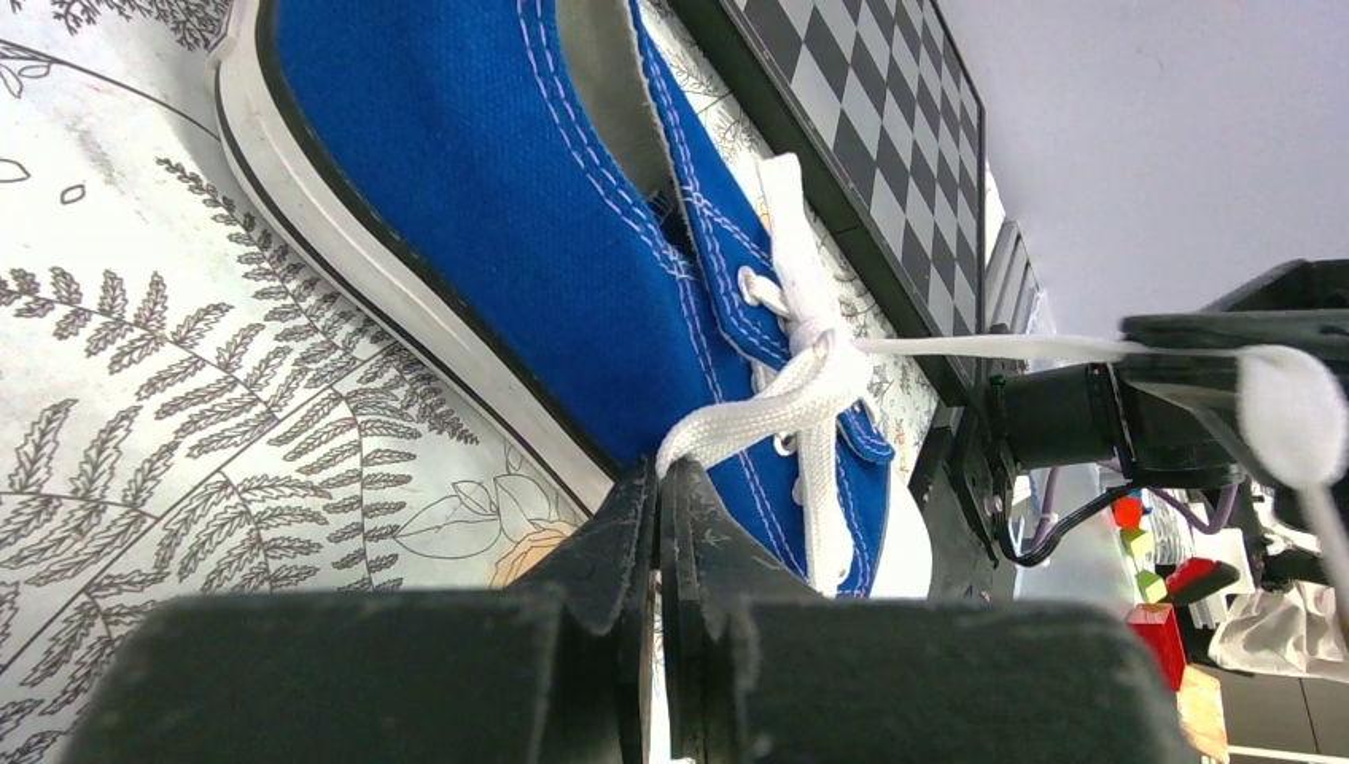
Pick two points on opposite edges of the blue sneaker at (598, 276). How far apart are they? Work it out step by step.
Actual span: about 7.6 cm
Endpoints: (481, 407), (713, 150)
Span in pixels = sqrt((713 - 481)^2 + (407 - 150)^2) = 346 px
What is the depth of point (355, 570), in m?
0.13
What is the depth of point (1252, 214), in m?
0.59
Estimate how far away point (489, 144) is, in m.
0.11
